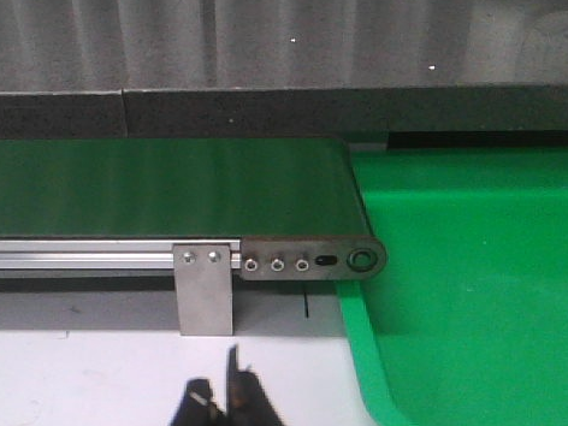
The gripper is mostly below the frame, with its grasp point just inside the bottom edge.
Along the viewing direction, how far away is the bright green bin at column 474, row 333? Around 0.361 m
Does the end effector need a leftward or rightward shift to align with the bright green bin? Right
